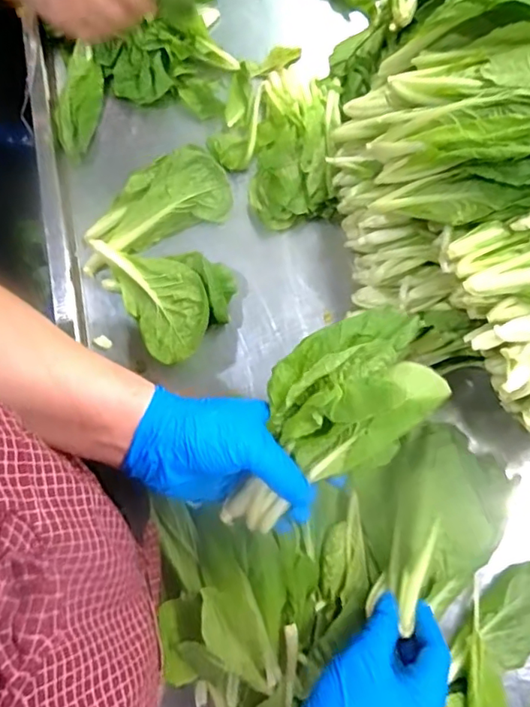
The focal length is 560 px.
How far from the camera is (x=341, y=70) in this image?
0.593 metres

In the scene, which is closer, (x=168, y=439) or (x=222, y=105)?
(x=168, y=439)

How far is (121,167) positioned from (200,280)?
0.168 meters

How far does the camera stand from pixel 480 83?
0.397m

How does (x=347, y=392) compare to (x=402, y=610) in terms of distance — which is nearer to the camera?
(x=347, y=392)

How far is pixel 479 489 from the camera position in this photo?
0.501 metres

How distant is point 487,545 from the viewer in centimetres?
49.8

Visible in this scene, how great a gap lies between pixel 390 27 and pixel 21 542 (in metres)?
0.566

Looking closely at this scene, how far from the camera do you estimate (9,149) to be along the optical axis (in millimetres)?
822

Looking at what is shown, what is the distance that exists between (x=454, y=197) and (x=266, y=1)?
0.413m

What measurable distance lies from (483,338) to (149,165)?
37.5 cm

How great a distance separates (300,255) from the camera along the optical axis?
0.580 m

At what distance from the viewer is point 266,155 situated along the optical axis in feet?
1.891

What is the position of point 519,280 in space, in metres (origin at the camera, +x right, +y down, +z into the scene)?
(0.179, -0.053, 0.389)

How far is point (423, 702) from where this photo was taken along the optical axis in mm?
400

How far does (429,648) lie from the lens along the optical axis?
423 mm

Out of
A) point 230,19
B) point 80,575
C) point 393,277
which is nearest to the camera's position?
point 80,575

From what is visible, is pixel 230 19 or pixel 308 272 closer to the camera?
pixel 308 272

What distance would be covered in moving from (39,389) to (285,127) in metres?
0.379

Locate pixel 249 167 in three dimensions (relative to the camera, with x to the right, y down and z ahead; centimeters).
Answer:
(-1.7, -20.5, 59.1)

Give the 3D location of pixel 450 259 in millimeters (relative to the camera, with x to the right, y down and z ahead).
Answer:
(142, -74, 422)

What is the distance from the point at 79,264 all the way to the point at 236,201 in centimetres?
17.7

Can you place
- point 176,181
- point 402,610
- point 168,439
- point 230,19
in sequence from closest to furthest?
point 168,439
point 402,610
point 176,181
point 230,19
